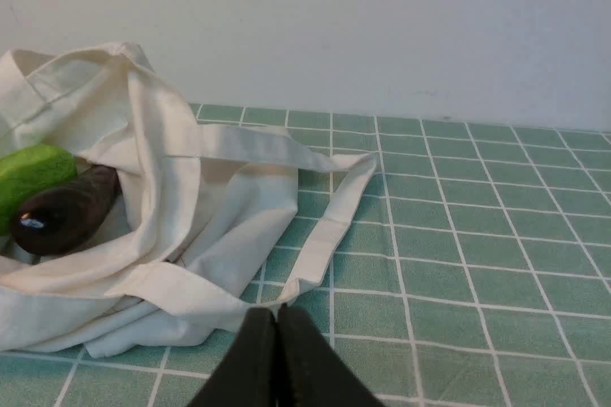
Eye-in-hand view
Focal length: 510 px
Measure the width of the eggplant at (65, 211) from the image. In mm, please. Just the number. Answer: 40
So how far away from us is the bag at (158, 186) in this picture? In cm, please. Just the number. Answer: 32.6
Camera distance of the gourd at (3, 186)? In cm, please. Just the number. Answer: 31.9
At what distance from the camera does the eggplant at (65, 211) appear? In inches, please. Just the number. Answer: 12.4
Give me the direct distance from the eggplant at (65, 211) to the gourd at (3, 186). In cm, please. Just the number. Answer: 4.3
